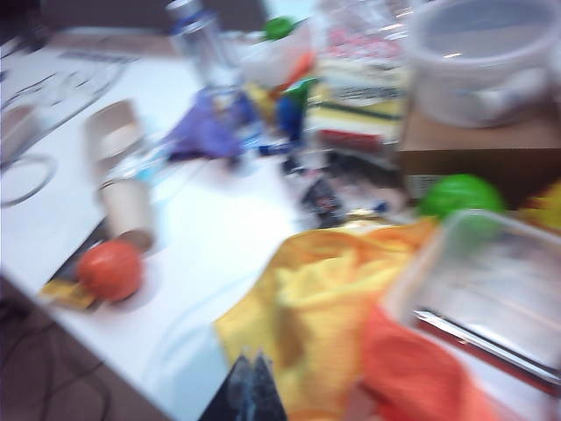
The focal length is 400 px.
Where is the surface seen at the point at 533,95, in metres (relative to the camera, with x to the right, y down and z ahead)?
(0.248, -0.114, 0.400)

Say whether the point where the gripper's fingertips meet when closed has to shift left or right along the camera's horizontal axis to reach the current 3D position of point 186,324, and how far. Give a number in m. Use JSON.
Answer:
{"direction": "left", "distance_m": 0.108}

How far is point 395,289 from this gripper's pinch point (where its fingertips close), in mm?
244

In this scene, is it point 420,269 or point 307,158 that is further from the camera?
point 307,158

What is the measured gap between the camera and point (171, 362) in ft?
1.451

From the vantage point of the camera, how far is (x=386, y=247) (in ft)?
1.094

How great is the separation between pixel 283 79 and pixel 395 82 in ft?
0.749

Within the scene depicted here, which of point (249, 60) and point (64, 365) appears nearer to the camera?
point (249, 60)

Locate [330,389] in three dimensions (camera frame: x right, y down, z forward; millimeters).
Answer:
(36, 149, 329)

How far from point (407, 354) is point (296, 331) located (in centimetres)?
9.7

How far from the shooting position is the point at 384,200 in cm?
49.8

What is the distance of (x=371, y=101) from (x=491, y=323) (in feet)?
0.870

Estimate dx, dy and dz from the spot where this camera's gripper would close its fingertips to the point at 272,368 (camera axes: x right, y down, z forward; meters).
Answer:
(-0.004, 0.116, 0.287)

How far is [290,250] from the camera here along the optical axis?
39.8 cm

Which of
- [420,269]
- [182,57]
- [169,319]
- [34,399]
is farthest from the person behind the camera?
[34,399]

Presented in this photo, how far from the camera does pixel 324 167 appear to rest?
55.0cm

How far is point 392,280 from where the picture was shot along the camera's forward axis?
0.326m

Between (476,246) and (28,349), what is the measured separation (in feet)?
5.710

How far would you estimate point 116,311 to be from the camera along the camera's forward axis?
1.686 feet

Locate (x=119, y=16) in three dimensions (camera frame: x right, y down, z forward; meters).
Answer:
(-0.485, -0.563, 1.169)

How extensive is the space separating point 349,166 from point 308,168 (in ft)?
0.181

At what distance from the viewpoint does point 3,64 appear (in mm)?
1405

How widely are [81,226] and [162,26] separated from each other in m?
0.692

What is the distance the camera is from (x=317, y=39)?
1.612ft

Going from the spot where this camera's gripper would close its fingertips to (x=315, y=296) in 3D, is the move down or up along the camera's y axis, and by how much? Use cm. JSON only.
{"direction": "down", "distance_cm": 3.5}

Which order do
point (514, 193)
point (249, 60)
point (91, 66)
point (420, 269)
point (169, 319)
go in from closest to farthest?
point (420, 269) → point (514, 193) → point (169, 319) → point (249, 60) → point (91, 66)
